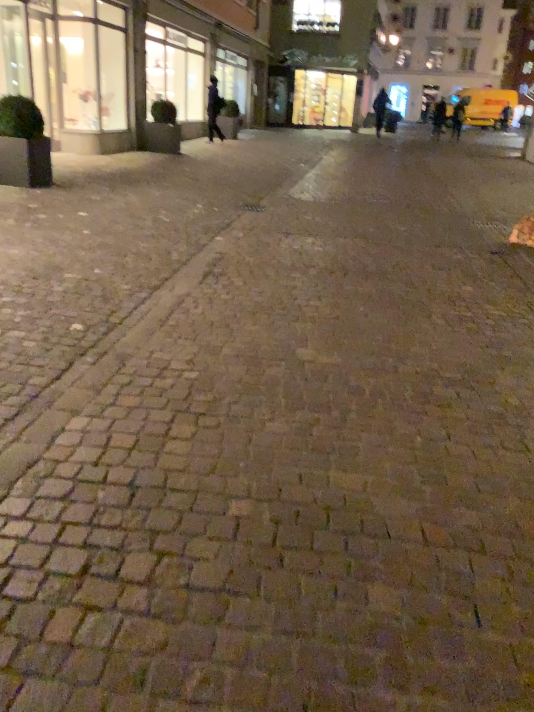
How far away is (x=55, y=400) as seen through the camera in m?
2.64

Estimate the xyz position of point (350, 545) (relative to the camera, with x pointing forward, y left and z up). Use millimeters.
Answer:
(1843, -265, -617)

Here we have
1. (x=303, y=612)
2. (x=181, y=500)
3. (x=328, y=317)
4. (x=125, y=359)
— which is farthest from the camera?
(x=328, y=317)

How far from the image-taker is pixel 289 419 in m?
2.57

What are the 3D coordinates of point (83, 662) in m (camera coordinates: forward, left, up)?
(1.42, 0.44, -0.76)

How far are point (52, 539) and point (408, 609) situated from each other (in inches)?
42.4

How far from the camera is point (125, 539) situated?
1.82 m

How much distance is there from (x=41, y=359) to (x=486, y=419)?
221cm

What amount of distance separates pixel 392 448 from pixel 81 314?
2187 mm

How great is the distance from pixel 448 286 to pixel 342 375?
2.14 metres

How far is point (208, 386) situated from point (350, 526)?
3.72 feet

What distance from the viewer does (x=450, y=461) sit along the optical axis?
7.69 feet

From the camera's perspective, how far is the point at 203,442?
237cm

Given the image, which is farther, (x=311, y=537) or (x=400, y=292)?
(x=400, y=292)

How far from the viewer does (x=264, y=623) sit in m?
1.55

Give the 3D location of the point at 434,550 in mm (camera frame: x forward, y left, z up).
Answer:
(1847, -527, -635)

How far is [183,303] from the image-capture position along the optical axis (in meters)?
3.97

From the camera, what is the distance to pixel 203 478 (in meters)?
2.14

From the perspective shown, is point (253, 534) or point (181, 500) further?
point (181, 500)

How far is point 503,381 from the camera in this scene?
312 cm

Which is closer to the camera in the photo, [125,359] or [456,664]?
[456,664]

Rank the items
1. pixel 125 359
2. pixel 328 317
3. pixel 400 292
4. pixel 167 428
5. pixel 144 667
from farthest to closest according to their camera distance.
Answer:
pixel 400 292 > pixel 328 317 > pixel 125 359 > pixel 167 428 > pixel 144 667

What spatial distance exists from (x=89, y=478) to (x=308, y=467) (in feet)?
2.65
